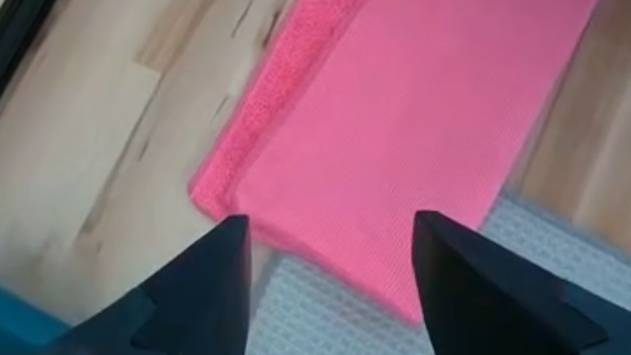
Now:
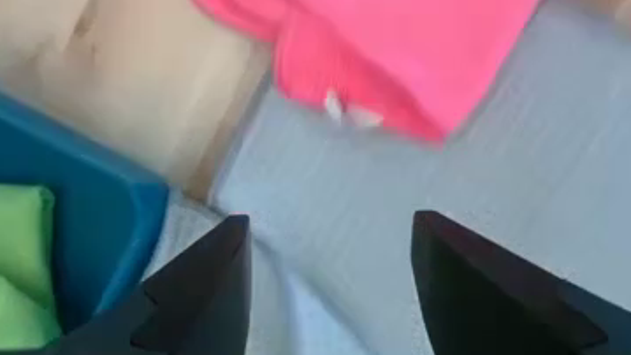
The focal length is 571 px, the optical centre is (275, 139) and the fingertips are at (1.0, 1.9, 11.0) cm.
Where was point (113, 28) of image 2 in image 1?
[117, 225]
